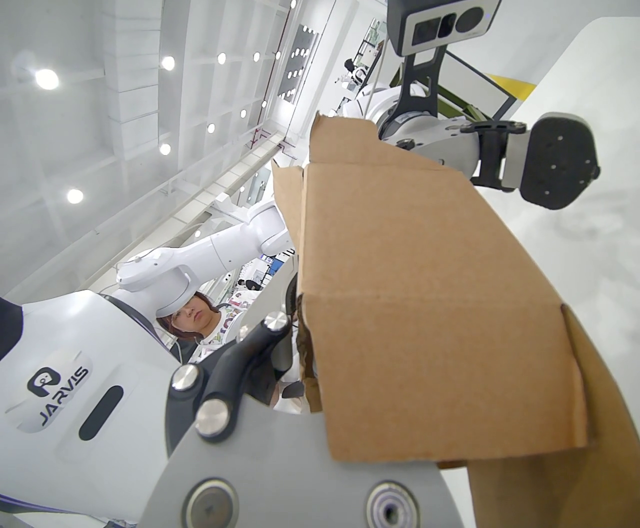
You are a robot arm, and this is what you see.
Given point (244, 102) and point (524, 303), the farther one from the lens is point (244, 102).
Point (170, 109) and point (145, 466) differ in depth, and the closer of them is point (145, 466).
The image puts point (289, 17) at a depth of 485.6 centimeters.
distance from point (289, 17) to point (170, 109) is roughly 331.8 centimeters
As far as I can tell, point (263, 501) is 4.3 centimeters from the camera.
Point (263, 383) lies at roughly 7.6 centimeters from the camera.
